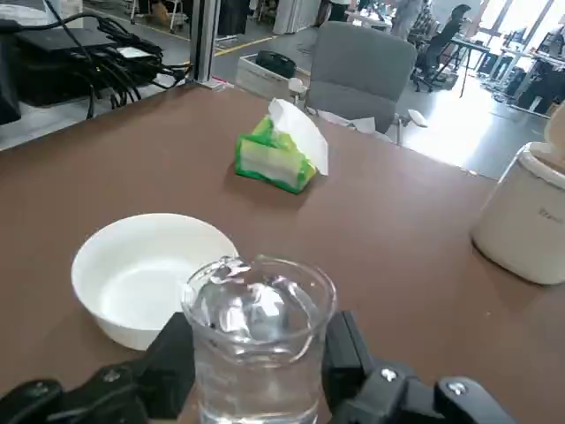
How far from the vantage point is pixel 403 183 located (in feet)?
1.89

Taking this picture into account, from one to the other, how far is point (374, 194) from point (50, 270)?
1.365ft

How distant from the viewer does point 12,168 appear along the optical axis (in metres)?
0.38

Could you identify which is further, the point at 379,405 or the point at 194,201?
the point at 194,201

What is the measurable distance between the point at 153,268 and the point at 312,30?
6954 millimetres

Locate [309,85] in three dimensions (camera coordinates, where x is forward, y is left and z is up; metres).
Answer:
(1.532, -0.109, 0.587)

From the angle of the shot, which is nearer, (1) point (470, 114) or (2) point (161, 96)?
(2) point (161, 96)

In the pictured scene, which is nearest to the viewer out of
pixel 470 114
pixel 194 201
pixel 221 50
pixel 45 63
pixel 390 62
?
pixel 194 201

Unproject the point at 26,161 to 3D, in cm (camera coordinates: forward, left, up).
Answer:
(39.3, 30.1, 6.3)

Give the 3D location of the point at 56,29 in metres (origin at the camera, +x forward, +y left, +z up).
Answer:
(0.552, 0.372, 0.303)

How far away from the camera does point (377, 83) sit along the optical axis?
1.52 metres

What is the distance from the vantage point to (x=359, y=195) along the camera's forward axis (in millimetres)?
507

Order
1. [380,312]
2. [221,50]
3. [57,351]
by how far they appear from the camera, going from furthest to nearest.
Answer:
[221,50] → [380,312] → [57,351]

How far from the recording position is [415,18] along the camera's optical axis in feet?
13.95

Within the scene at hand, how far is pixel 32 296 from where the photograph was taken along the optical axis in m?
0.26

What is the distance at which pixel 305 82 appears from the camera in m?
1.55

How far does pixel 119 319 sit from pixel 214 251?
0.285 feet

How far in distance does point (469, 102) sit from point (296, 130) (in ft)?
18.06

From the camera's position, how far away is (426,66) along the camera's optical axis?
4888 mm

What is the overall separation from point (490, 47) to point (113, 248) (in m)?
6.18

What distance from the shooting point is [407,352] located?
0.30 m

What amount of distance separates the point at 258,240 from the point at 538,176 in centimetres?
32.0

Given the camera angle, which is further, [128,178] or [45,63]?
[45,63]
